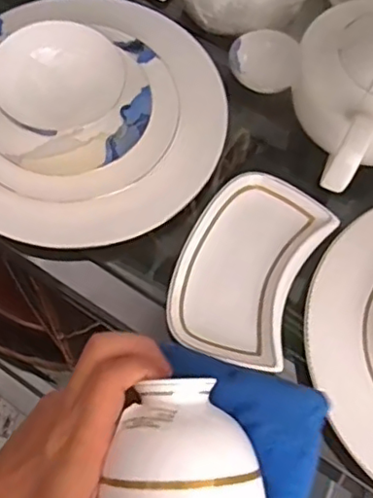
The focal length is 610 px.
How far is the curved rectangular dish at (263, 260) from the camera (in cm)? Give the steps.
Endpoints: (281, 178), (212, 357)
Real size: about 15.3 cm
Size in the image = sqrt((281 - 212)^2 + (357 - 178)^2) = 192 px
Depth = focal length * real size / size in the image = 610 * 15.3 / 192 = 48.6 cm
